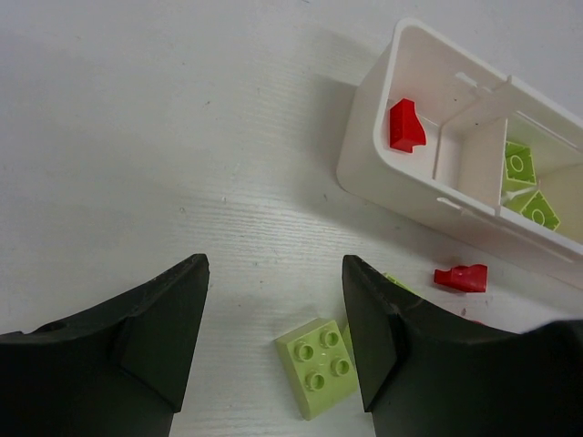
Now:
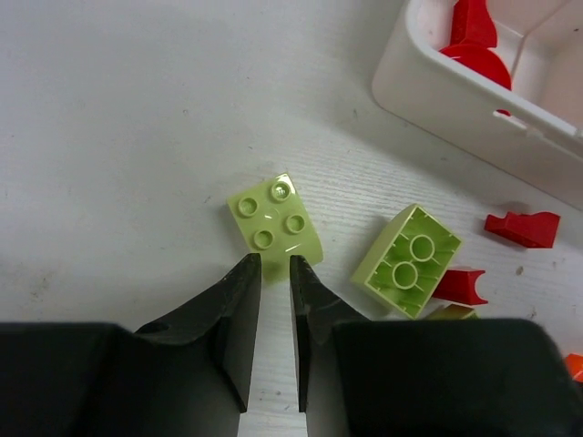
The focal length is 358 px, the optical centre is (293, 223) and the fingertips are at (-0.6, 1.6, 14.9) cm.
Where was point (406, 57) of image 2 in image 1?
[368, 160]
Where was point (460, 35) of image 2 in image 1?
[398, 135]
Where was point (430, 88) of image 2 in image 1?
[389, 184]
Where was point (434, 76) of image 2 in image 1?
[393, 178]
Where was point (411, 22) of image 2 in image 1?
[375, 139]
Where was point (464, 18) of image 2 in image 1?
[400, 121]
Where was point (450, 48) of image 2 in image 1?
[393, 146]
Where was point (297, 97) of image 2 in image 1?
[276, 188]
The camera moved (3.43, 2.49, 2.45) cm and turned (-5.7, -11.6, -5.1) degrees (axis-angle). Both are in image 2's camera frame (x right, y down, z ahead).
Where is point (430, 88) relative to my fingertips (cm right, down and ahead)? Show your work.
Same point in image 1: (389, 184)
Lens distortion: small
With the camera's turn undone = (389, 184) rotated by (5.7, 11.6, 5.1) degrees = (480, 156)
Disparity in y = 156 - 88 = 68 px
Pixels from centre = 156 - 223 = -67 px
Depth = (focal length * move down - pixels from centre * move ahead) / disparity = (358 * 2.49 - (-67) * 2.45) / 68 = (891.42 - (-164.15)) / 68 = 1055.57 / 68 = 15.5 cm
Right of the camera = (x - centre x) * depth / focal length = (430 - 293) * 15.5 / 358 = 5.9 cm
Down from the camera = (y - centre y) * depth / focal length = (88 - 223) * 15.5 / 358 = -5.8 cm
Offset = (right, down, depth) - fingertips = (5.9, -5.8, 15.5) - (-0.6, 1.6, 14.9) = (6.5, -7.4, 0.6) cm
If I closed now, would that point be between the fingertips? no
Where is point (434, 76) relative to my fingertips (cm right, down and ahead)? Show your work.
Same point in image 1: (393, 178)
Lens distortion: small
With the camera's turn undone = (393, 178) rotated by (5.7, 11.6, 5.1) degrees = (485, 149)
Disparity in y = 149 - 76 = 73 px
Pixels from centre = 149 - 223 = -74 px
Depth = (focal length * move down - pixels from centre * move ahead) / disparity = (358 * 2.49 - (-74) * 2.45) / 73 = (891.42 - (-181.3)) / 73 = 1072.72 / 73 = 14.7 cm
Right of the camera = (x - centre x) * depth / focal length = (434 - 293) * 14.7 / 358 = 5.8 cm
Down from the camera = (y - centre y) * depth / focal length = (76 - 223) * 14.7 / 358 = -6.0 cm
Offset = (right, down, depth) - fingertips = (5.8, -6.0, 14.7) - (-0.6, 1.6, 14.9) = (6.4, -7.6, -0.2) cm
If I closed now, would that point be between the fingertips? no
